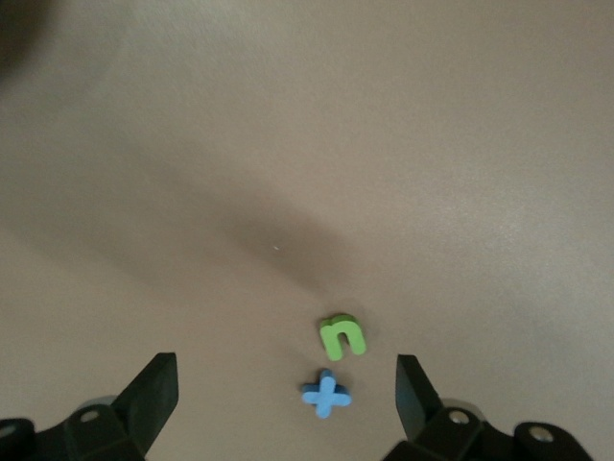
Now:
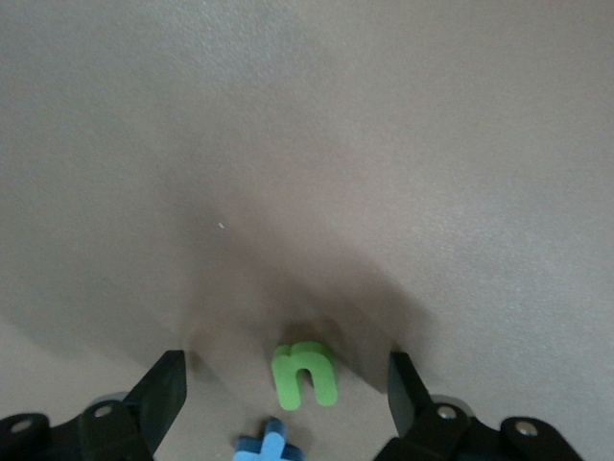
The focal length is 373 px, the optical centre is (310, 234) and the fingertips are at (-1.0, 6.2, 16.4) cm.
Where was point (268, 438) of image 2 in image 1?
[323, 381]
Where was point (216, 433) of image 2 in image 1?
[286, 383]
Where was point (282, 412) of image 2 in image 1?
[331, 363]
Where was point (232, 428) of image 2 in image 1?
[298, 378]
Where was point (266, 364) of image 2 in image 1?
[316, 332]
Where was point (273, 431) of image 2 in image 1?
[327, 376]
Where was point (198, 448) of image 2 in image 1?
[275, 394]
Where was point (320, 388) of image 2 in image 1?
[353, 343]
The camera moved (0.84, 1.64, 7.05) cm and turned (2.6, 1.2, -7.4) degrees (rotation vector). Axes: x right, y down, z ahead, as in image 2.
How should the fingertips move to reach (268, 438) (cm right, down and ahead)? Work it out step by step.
Same point in image 1: (323, 381)
Lens distortion: small
Without the rotation = (323, 381) rotated by (-2.6, -1.2, 7.4) degrees = (295, 401)
Disparity in y = 401 − 438 = -37 px
Pixels from centre = 401 − 234 = 167 px
Depth = (focal length × move down − pixels from centre × move ahead) ÷ disparity = (373 × 1.64 − 167 × 7.05) ÷ (-37) = (611.72 − 1177.35) ÷ (-37) = -565.63 ÷ (-37) = 15.3 cm
Right of the camera = (x − centre x) × depth ÷ focal length = (268 − 310) × 15.3 ÷ 373 = -1.7 cm
Down from the camera = (y − centre y) × depth ÷ focal length = (438 − 234) × 15.3 ÷ 373 = 8.4 cm
Offset = (right, down, depth) − fingertips = (-1.7, 8.4, 15.3) − (-1.0, 6.2, 16.4) = (-0.7, 2.2, -1.1) cm
Is that point where the fingertips would close? no
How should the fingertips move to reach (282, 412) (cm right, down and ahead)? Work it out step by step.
Same point in image 1: (331, 363)
Lens distortion: small
Without the rotation = (331, 363) rotated by (-2.6, -1.2, 7.4) degrees = (305, 383)
Disparity in y = 383 − 412 = -29 px
Pixels from centre = 383 − 234 = 149 px
Depth = (focal length × move down − pixels from centre × move ahead) ÷ disparity = (373 × 1.64 − 149 × 7.05) ÷ (-29) = (611.72 − 1050.45) ÷ (-29) = -438.73 ÷ (-29) = 15.1 cm
Right of the camera = (x − centre x) × depth ÷ focal length = (282 − 310) × 15.1 ÷ 373 = -1.1 cm
Down from the camera = (y − centre y) × depth ÷ focal length = (412 − 234) × 15.1 ÷ 373 = 7.2 cm
Offset = (right, down, depth) − fingertips = (-1.1, 7.2, 15.1) − (-1.0, 6.2, 16.4) = (-0.1, 1.0, -1.3) cm
Is that point where the fingertips would close? yes
